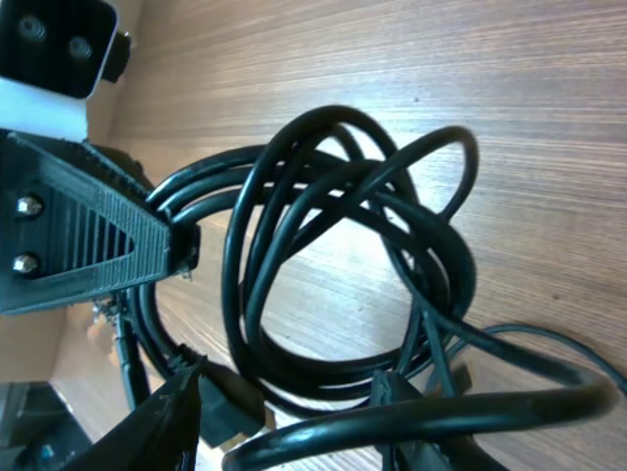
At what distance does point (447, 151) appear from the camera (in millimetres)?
373

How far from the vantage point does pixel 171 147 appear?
0.656 m

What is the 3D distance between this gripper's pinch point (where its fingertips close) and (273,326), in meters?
0.383

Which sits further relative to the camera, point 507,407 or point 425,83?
point 425,83

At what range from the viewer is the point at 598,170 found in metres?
0.302

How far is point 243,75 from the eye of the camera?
1.864 ft

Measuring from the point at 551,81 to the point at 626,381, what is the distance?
21.6 centimetres

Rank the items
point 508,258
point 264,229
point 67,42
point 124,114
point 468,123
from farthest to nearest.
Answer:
point 124,114 → point 468,123 → point 508,258 → point 67,42 → point 264,229

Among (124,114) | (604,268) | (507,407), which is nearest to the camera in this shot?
(507,407)

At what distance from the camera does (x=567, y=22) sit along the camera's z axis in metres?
0.328

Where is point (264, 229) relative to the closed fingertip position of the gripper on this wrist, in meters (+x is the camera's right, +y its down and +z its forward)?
(-0.009, -0.036, 0.030)

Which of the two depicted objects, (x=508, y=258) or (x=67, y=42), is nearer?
(x=67, y=42)

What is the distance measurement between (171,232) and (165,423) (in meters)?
0.070

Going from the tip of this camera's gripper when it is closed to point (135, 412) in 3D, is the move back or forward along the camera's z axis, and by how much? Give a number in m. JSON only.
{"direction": "back", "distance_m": 0.026}

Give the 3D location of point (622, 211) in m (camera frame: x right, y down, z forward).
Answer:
(0.205, -0.016, 0.291)

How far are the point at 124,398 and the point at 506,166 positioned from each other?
621 mm

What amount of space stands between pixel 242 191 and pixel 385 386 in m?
0.065

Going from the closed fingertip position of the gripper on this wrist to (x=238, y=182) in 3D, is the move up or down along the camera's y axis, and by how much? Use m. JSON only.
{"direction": "up", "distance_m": 0.050}

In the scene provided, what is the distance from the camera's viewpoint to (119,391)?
0.654 m

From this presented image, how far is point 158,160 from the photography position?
26.65 inches

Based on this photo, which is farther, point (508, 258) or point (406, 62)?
point (406, 62)

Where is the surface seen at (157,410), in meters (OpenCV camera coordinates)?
(-0.026, 0.029, 0.070)

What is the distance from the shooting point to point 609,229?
29.4 cm

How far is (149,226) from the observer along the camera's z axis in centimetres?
12.9

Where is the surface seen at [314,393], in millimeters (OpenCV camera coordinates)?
(0, 55, 148)

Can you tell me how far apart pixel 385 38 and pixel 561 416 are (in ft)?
1.394

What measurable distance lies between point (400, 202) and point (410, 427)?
0.237ft
